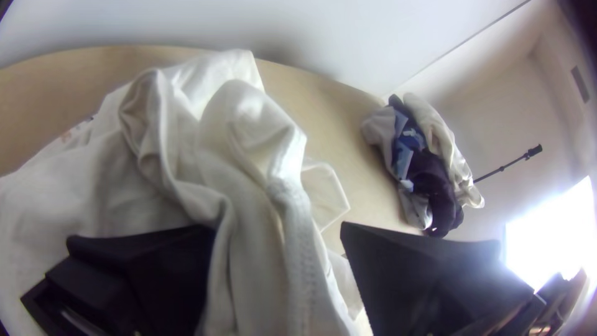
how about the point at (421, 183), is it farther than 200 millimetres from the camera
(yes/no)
Yes
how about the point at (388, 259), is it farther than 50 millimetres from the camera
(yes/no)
Yes
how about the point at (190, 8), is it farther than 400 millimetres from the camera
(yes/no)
No
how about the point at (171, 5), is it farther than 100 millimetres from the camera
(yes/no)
Yes
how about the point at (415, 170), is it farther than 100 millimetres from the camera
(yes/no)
Yes
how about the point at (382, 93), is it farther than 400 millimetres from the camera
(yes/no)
Yes
